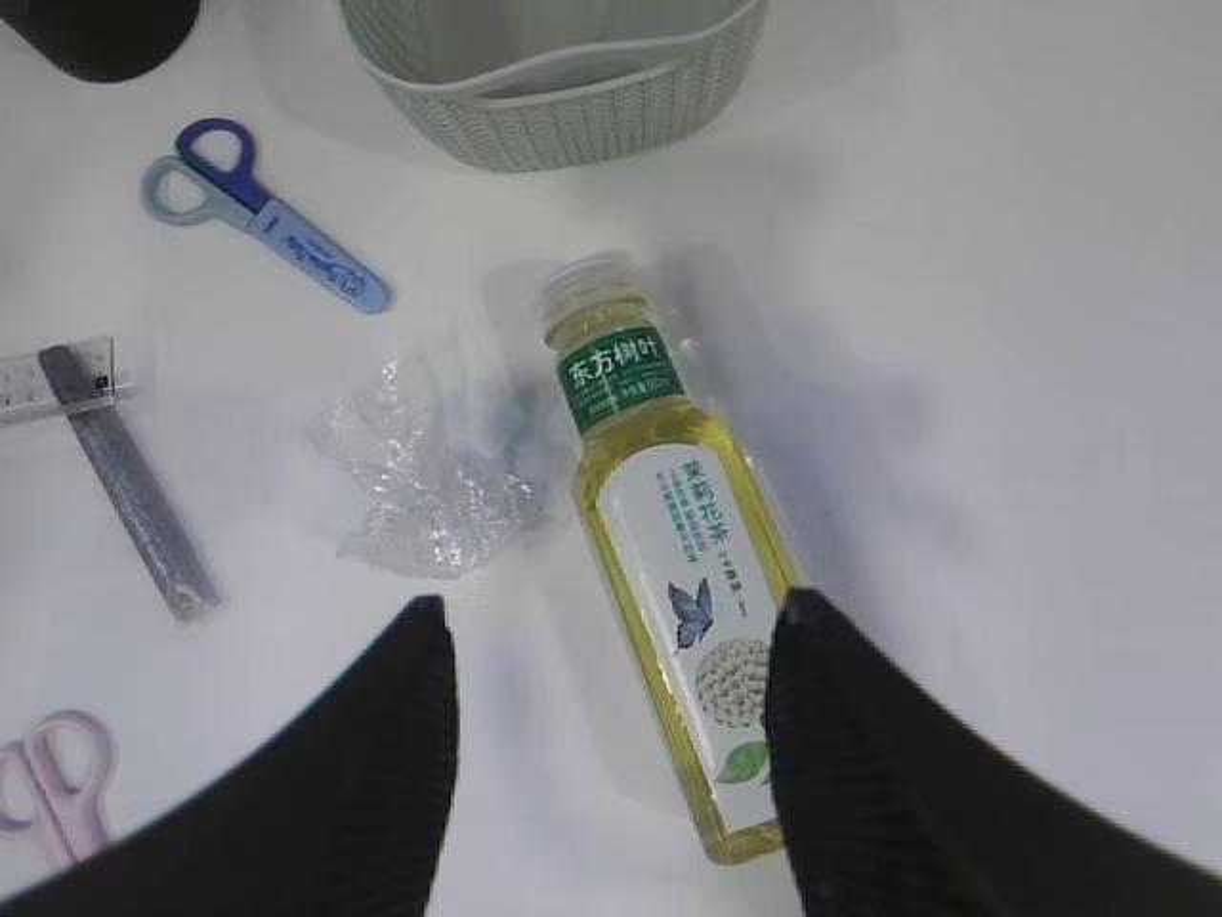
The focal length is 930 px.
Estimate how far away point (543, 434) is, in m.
0.374
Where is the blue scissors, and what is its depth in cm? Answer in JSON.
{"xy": [270, 214], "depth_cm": 39.6}
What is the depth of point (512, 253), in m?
0.390
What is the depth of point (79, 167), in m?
0.416
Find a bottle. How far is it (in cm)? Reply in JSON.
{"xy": [669, 574], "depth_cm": 29.7}
